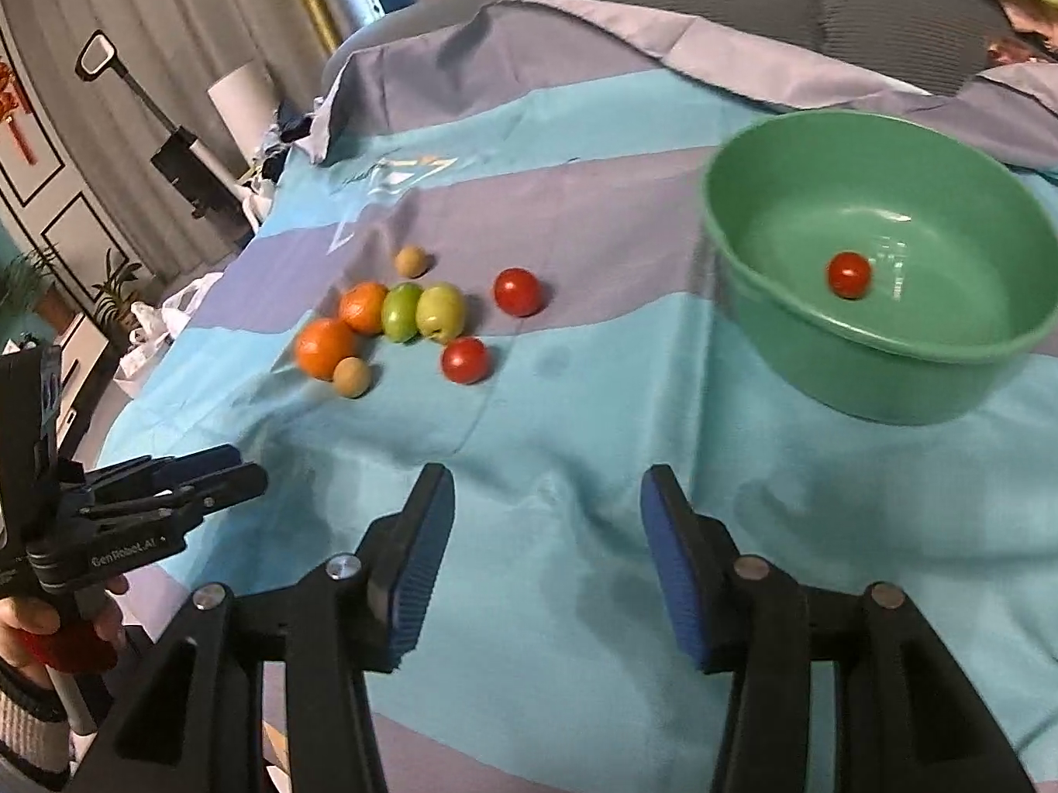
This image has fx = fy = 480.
Teleop here, how wide is the red tomato @ (518, 293) so I can set the jaws?
A: 3.0 cm
B: 1.6 cm
A: 3.0 cm
At what distance from the camera does the green bowl appear?
A: 27.3 cm
B: 8.6 cm
C: 12.7 cm
D: 18.6 cm
A: 27.3 cm
depth from camera for the red tomato @ (518, 293)
A: 16.3 cm
B: 9.1 cm
C: 29.2 cm
C: 29.2 cm
